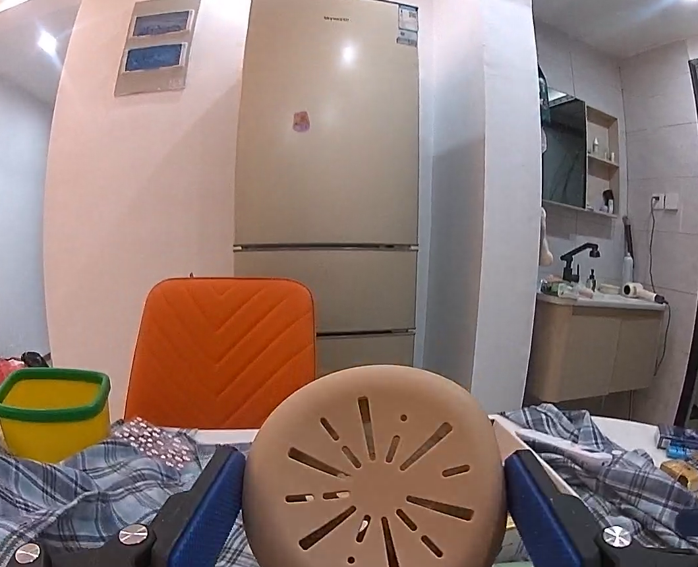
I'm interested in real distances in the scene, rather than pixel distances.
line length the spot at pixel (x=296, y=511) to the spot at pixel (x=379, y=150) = 1.11m
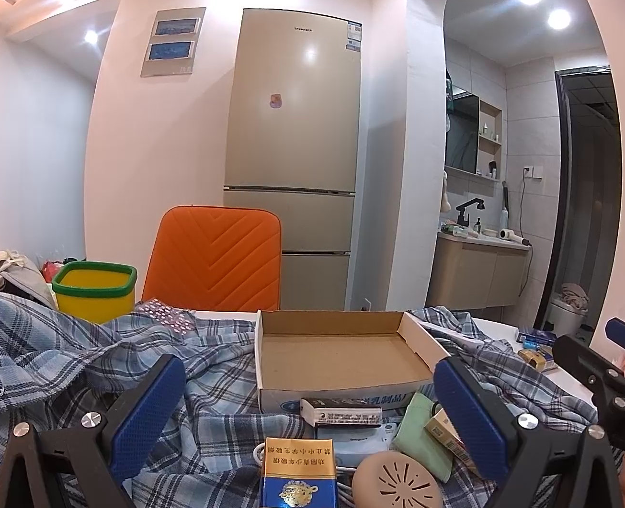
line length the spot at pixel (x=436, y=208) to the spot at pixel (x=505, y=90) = 1.56m
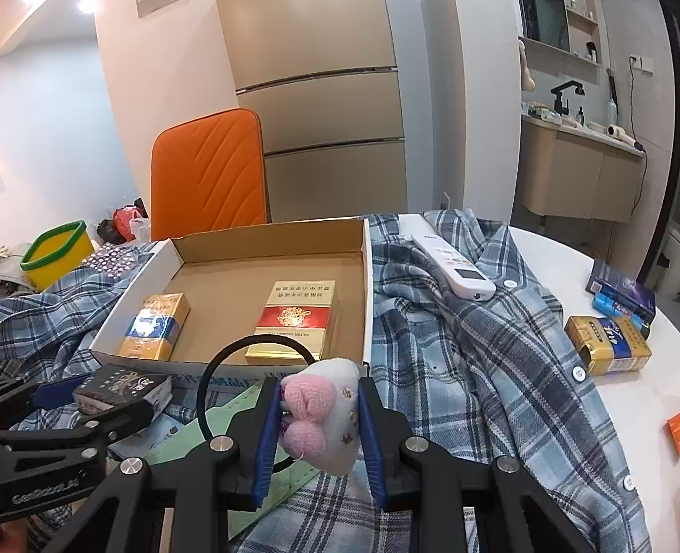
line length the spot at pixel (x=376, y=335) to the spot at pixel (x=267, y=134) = 0.90m
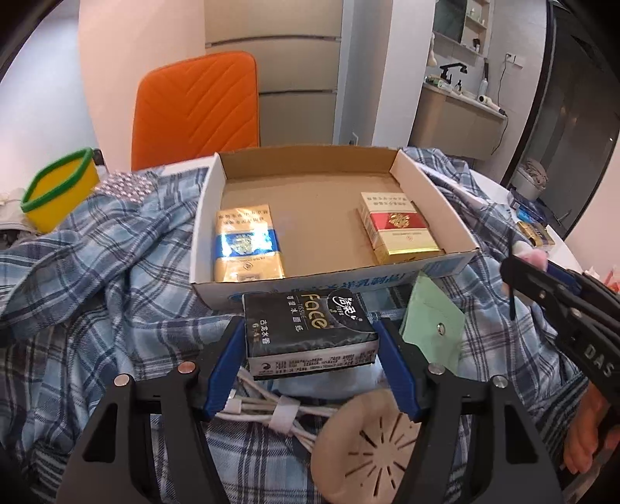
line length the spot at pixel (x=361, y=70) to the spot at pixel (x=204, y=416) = 1.47m
